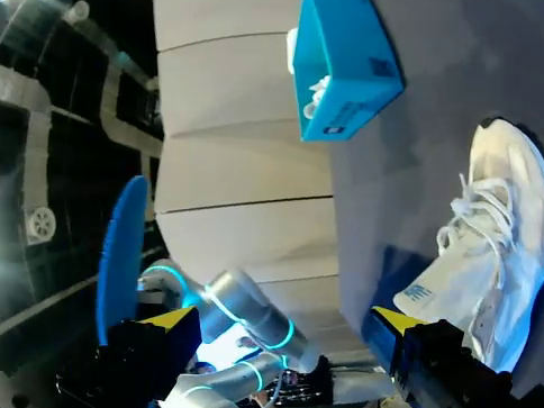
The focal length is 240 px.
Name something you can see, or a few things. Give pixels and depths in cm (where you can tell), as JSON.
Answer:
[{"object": "teal shoebox", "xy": [344, 54], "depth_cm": 34.0}, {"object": "sneaker", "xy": [500, 235]}]

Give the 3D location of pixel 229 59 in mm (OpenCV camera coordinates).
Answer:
(-359, -1203, 1673)

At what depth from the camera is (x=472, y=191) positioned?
0.153 metres

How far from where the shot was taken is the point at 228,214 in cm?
167.8

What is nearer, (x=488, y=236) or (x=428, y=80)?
(x=488, y=236)

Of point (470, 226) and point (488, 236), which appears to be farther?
point (470, 226)

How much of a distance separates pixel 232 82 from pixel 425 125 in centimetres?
179.0

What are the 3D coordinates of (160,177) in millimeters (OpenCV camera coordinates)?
(-903, -231, 1758)

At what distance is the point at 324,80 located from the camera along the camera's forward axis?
50.3 centimetres

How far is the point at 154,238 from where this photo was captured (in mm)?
6136

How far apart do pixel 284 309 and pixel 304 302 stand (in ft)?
0.615

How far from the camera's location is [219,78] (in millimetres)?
1736

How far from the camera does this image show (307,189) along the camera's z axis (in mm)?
1674

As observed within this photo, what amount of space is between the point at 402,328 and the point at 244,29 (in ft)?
7.021

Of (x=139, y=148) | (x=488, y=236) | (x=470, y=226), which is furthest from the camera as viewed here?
(x=139, y=148)

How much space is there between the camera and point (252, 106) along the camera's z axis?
6.081 feet

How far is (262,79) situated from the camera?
175.8 centimetres

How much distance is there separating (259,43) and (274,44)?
0.422ft
